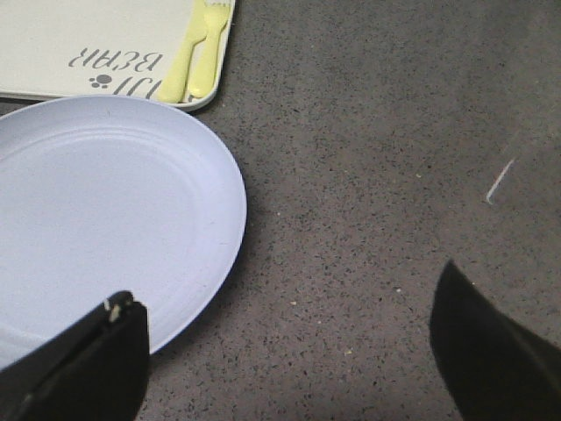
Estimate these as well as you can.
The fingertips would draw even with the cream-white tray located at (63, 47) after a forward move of 351 millimeters.
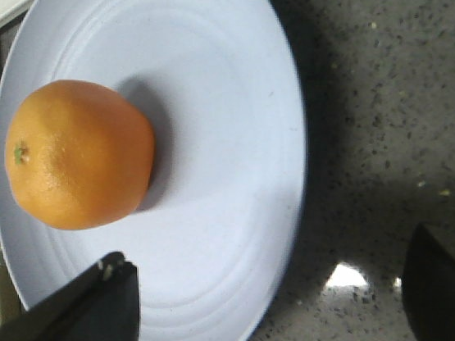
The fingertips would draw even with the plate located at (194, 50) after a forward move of 120 millimeters.
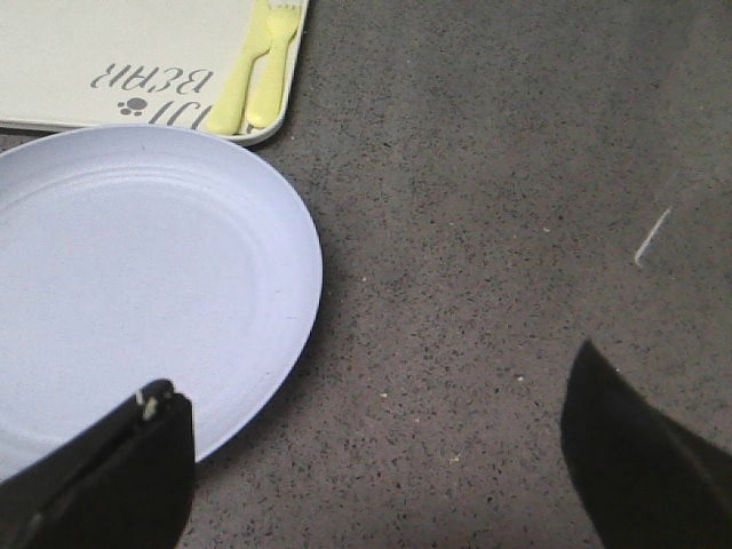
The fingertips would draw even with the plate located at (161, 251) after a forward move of 212 millimeters.
